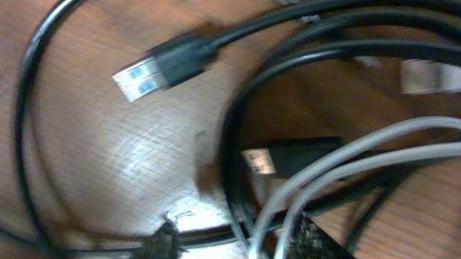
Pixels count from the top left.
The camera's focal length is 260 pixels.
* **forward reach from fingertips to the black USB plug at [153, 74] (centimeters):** 3.8
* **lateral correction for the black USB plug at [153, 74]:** left
